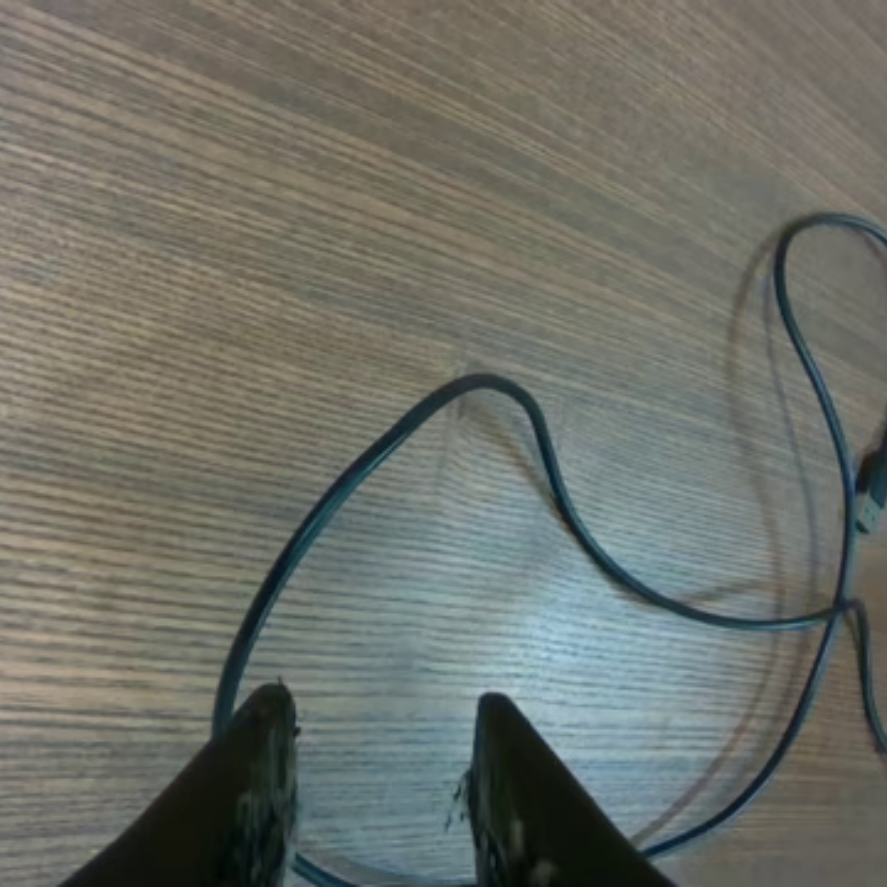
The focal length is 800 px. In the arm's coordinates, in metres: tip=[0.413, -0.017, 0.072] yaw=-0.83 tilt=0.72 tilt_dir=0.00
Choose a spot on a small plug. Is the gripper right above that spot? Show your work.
Small plug: pixel (875, 476)
Going straight down, the gripper lands at: (176, 620)
Error right in the image ≈ 0.275 m
Error up in the image ≈ 0.036 m
Image right, in the arm's axes = (cos(yaw), sin(yaw)) = (cos(-0.83), sin(-0.83)) = (0.675, -0.738)
Image up, in the arm's axes = (-sin(yaw), cos(yaw)) = (0.738, 0.675)
Move = error right · image right + error up · image up = 0.275 · (0.675, -0.738) + 0.036 · (0.738, 0.675) = (0.212, -0.179) m
Goal = tip + move = (0.413, -0.017) + (0.212, -0.179) = (0.625, -0.196) m
Distance to move = √(0.212² + (-0.179)²) = 0.277 m
Lined up (within 0.02 m)? 0.277 ≥ 0.02, so no
